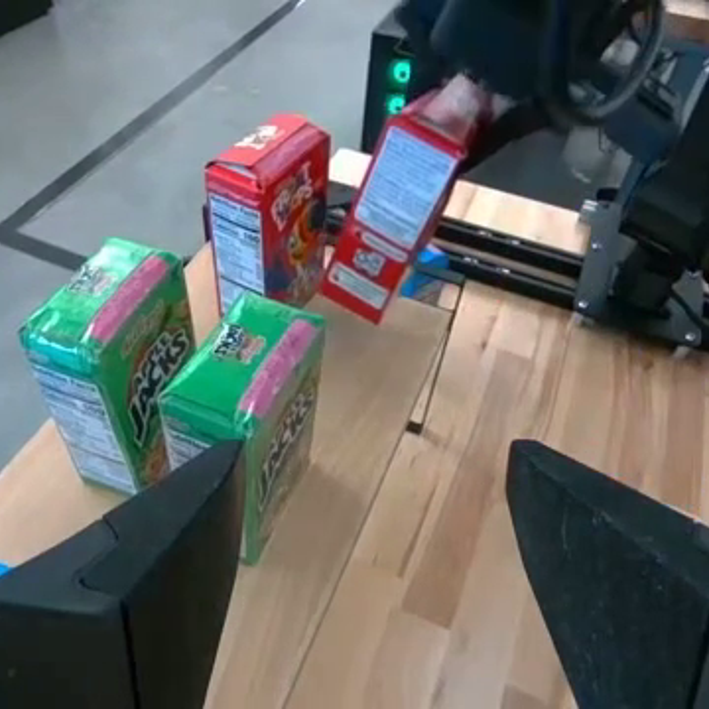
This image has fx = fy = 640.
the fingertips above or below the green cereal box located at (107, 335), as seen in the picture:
Below.
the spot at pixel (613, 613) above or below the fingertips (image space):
Below.
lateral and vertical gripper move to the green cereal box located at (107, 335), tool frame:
103 mm to the left; 26 mm down.
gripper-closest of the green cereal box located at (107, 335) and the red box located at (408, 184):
The green cereal box.
